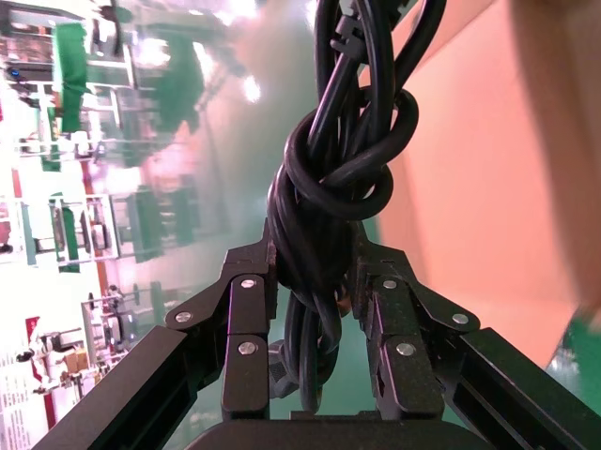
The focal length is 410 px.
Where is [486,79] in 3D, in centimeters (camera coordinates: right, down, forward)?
(15.0, -11.8, 33.3)

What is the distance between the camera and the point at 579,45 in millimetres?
312

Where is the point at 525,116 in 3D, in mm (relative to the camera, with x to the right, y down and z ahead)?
(166, -80, 305)

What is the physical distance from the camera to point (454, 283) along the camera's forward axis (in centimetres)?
42.9

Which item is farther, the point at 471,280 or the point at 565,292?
the point at 471,280

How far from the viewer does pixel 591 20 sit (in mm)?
304

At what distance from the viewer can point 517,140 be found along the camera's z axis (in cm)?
32.1

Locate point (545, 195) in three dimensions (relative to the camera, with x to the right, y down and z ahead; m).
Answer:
(0.184, -0.022, 0.311)

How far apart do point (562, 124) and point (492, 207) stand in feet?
0.297

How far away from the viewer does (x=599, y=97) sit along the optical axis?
0.307 metres

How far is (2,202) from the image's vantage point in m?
5.032

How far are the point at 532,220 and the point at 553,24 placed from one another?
5.90 inches

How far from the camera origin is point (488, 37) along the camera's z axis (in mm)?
321

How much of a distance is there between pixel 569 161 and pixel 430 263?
188mm

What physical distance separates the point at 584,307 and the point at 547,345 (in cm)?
3.9

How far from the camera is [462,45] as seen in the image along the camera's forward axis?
1.151 ft

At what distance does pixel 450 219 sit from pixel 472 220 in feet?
0.096

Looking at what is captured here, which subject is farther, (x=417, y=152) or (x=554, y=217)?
(x=417, y=152)

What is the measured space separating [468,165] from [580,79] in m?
0.106

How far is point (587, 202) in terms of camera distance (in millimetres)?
311

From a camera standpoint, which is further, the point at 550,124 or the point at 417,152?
the point at 417,152
